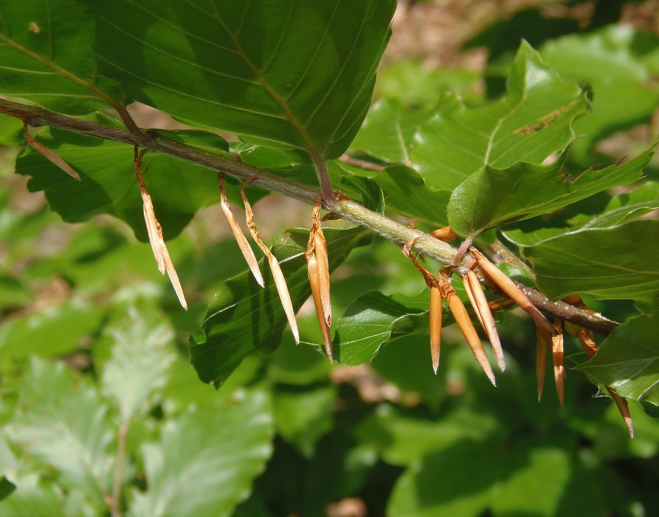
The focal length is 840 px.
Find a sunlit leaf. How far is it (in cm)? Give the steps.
Location: (530, 191)
Endpoints: (447, 211), (650, 157)
Size in the image = √((650 − 447)² + (211 − 157)²) = 210 px
True size ≈ 3.7 cm
Depth = focal length × true size ÷ size in the image = 840 × 3.7 ÷ 210 = 14.8 cm
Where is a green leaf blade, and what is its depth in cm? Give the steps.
Location: (119, 182)
Endpoints: (16, 164), (234, 192)
Size in the image = √((234 − 16)² + (192 − 164)²) = 220 px
True size ≈ 4.7 cm
Depth = focal length × true size ÷ size in the image = 840 × 4.7 ÷ 220 = 17.9 cm
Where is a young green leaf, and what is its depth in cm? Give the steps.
Location: (63, 427)
Endpoints: (29, 363), (102, 499)
Size in the image = √((102 − 29)² + (499 − 363)²) = 154 px
True size ≈ 5.0 cm
Depth = focal length × true size ÷ size in the image = 840 × 5.0 ÷ 154 = 27.3 cm
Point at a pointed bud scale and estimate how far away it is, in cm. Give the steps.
Location: (272, 265)
Endpoints: (241, 186), (299, 343)
Size in the image = √((299 − 241)² + (343 − 186)²) = 167 px
True size ≈ 2.9 cm
Depth = focal length × true size ÷ size in the image = 840 × 2.9 ÷ 167 = 14.6 cm
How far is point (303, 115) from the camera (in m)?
0.145
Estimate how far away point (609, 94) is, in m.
0.345
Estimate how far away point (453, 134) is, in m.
0.210
